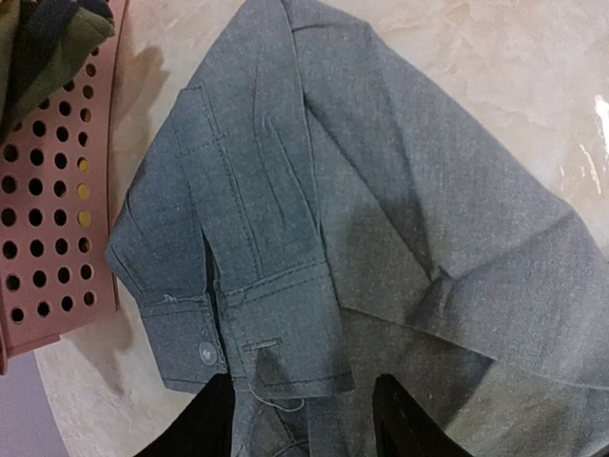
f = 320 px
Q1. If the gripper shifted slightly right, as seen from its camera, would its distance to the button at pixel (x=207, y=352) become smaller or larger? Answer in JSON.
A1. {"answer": "larger"}

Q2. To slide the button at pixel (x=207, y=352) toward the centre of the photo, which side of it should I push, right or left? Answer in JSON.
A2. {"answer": "left"}

